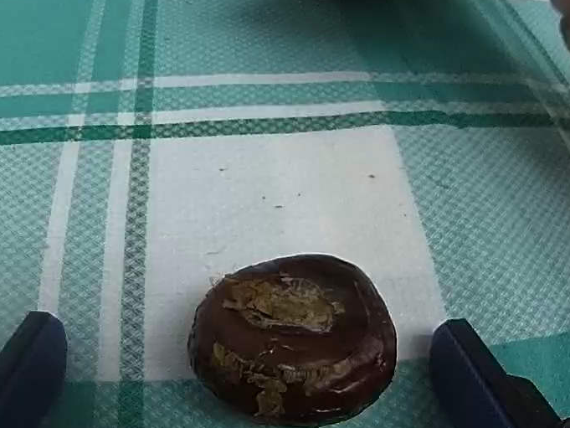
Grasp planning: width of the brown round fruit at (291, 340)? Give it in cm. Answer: Somewhere near 4.1 cm.
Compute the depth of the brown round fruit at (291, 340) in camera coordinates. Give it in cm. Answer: 9.6 cm from the camera.
